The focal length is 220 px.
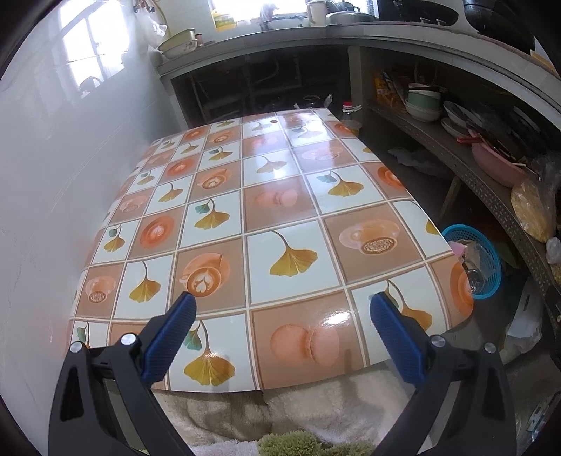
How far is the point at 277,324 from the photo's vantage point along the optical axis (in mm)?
182

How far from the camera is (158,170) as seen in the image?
0.44 metres

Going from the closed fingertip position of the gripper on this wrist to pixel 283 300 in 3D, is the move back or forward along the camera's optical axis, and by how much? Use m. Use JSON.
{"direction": "forward", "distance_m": 0.066}

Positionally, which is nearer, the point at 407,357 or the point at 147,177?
the point at 407,357

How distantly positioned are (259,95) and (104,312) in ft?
4.84

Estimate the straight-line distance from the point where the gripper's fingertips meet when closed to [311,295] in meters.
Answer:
0.07

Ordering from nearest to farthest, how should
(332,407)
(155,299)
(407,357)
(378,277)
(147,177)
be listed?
1. (407,357)
2. (332,407)
3. (378,277)
4. (155,299)
5. (147,177)

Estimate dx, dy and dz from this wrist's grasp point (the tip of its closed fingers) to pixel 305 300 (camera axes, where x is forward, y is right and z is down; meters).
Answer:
(0.062, 0.023, 0.025)

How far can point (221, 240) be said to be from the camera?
0.26m

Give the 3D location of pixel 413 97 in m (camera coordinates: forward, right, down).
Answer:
(0.596, 0.528, -0.546)

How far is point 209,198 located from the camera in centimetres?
32.4

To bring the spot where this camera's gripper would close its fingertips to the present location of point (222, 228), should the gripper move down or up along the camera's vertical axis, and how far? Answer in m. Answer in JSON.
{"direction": "up", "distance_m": 0.045}

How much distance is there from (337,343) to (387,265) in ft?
0.30

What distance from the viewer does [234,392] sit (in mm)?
151

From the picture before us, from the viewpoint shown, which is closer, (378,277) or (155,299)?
(378,277)

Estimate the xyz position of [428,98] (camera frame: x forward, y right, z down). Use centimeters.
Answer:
(54.9, 56.8, -52.5)

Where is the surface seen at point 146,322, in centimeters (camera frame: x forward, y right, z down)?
(20.0, -15.5, 10.0)

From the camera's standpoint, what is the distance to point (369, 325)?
0.17 meters

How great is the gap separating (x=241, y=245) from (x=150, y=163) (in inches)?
17.14

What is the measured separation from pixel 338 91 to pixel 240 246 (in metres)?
1.47

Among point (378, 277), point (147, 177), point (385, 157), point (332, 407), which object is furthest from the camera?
point (385, 157)

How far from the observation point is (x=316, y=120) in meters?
0.46

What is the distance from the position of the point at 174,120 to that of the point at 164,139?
527mm

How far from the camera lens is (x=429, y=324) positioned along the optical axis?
15.4cm

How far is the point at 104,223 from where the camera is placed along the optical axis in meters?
0.34

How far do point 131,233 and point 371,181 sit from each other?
15.40 inches

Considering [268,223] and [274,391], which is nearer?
[274,391]
